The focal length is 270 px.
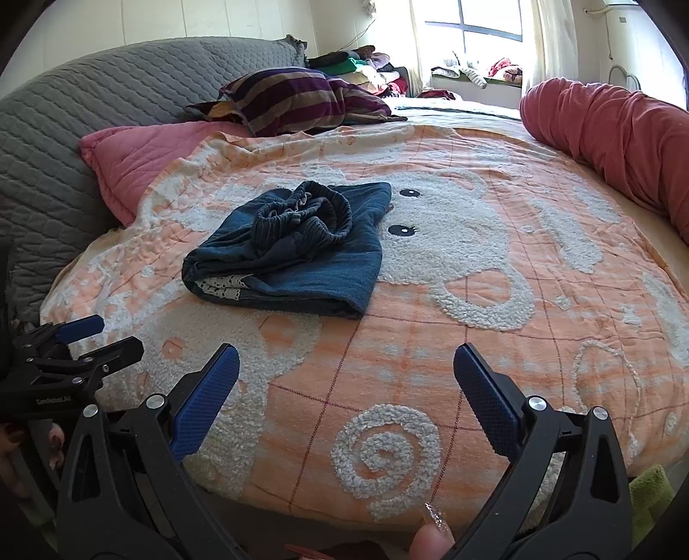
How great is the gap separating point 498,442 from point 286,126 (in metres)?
0.818

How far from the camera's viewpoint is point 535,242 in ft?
0.847

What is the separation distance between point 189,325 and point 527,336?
0.961 ft

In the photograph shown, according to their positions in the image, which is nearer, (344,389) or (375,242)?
(344,389)

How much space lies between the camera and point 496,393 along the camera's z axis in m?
0.071

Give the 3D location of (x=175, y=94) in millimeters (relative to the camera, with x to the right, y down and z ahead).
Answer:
(-586, -628, 622)

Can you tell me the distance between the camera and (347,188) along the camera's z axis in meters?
0.355

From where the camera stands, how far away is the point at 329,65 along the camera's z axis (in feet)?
4.876

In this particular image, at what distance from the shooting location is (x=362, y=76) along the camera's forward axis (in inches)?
58.80

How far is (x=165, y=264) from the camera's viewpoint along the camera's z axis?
0.315m

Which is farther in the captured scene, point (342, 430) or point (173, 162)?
point (173, 162)

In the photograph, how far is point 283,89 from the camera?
25.15 inches

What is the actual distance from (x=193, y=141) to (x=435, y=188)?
0.617 meters

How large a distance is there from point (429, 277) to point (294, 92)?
0.730 meters

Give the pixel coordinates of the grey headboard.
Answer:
(86,112)

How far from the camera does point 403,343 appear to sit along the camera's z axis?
0.181m

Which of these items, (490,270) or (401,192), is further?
(401,192)

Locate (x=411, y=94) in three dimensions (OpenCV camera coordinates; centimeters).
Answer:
(65.6, -175.1, 207.7)
